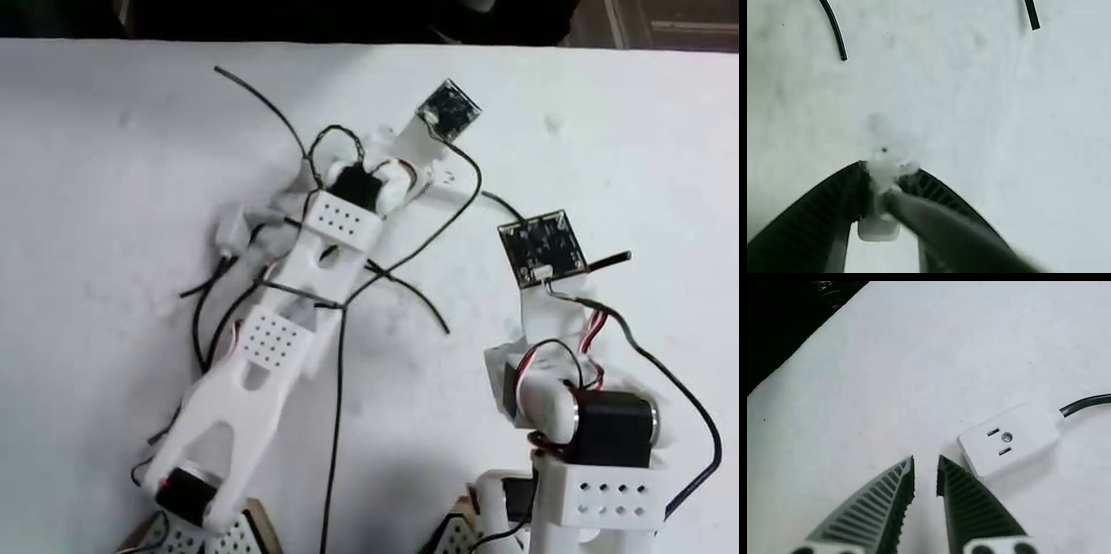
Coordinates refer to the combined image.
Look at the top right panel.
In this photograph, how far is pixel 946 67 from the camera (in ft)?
0.836

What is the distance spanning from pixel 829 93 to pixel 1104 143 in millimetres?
194

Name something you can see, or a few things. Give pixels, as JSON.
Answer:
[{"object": "small white plug", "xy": [881, 221]}]

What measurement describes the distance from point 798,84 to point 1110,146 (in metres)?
0.219

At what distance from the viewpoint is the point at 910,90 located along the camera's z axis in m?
0.250

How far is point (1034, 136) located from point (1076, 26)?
83mm

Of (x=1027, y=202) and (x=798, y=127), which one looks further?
(x=1027, y=202)

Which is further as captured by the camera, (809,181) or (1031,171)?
(1031,171)

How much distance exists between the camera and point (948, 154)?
25.6cm

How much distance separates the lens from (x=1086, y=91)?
10.88 inches

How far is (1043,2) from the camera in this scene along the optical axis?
0.269 meters

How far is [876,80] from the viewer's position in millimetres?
245

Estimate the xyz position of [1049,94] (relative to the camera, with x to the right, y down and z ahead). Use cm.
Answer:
(8.3, -2.9, 27.1)

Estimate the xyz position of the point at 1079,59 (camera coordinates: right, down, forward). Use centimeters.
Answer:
(10.5, -5.4, 27.5)

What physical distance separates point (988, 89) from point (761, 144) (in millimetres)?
153

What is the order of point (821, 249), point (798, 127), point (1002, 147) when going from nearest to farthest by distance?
point (821, 249)
point (798, 127)
point (1002, 147)

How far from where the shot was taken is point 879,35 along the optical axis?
0.245 meters

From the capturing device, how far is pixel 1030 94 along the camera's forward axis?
26.8cm
